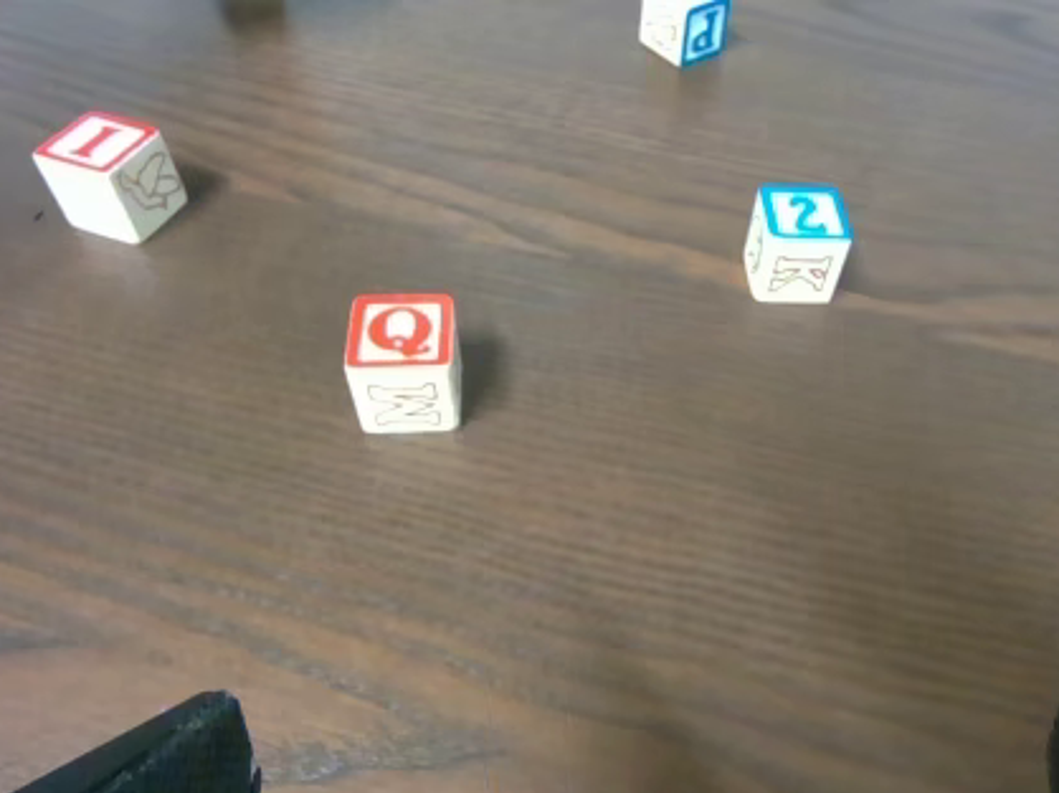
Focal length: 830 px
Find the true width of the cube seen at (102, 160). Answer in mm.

44

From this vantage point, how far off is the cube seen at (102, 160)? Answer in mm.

277

